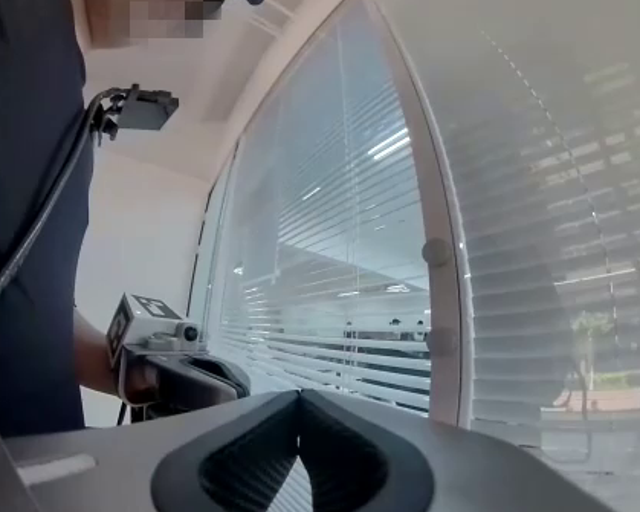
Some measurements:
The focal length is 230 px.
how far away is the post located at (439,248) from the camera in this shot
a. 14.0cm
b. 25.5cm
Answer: b
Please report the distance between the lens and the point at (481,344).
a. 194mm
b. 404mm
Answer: a
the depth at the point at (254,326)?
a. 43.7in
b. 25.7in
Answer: b
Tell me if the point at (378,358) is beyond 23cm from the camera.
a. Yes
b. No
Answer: a
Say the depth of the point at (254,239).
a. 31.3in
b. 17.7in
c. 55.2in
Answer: a
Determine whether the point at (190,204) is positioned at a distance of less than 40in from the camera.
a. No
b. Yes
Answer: a
